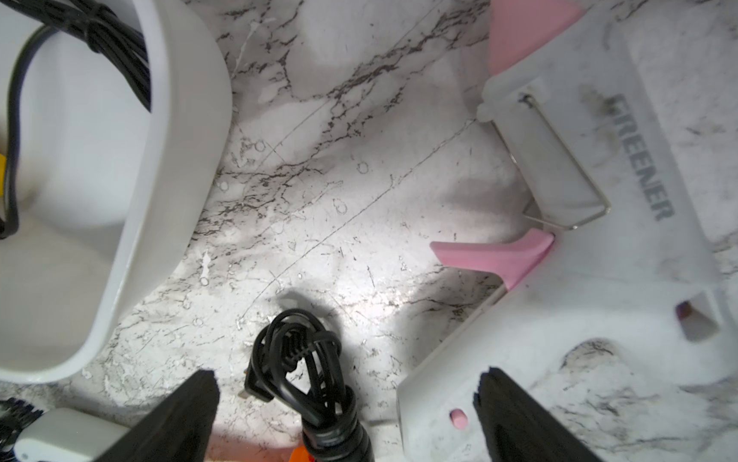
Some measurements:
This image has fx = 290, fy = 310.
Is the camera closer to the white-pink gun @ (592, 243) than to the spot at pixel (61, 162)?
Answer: yes
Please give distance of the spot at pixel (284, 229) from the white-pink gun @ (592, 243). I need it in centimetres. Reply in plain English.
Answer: Approximately 13.5 centimetres.
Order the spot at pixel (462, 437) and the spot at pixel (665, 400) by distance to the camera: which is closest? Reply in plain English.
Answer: That would be the spot at pixel (462, 437).
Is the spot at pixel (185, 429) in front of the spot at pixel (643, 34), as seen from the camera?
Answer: yes
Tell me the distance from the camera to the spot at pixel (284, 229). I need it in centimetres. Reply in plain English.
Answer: Looks like 15.5 centimetres.
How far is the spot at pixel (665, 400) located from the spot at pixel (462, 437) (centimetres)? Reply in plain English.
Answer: Just about 12.6 centimetres.
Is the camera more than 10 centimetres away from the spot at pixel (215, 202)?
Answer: yes
